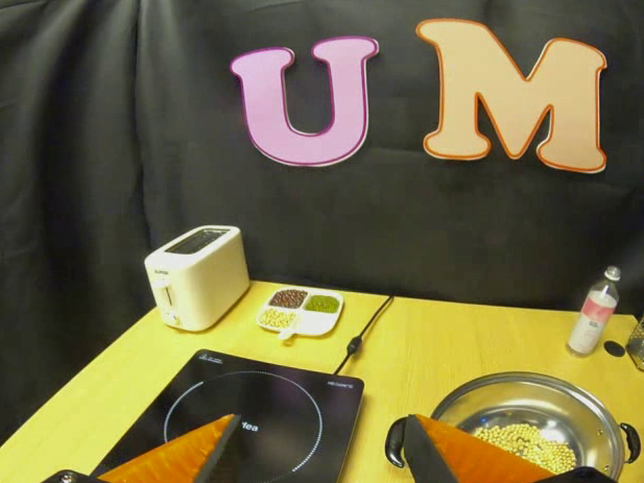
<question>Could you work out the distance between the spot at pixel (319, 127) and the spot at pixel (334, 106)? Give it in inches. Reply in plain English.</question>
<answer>The straight-line distance between the spot at pixel (319, 127) and the spot at pixel (334, 106) is 2.0 inches.</answer>
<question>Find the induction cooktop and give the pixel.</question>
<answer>(264, 429)</answer>
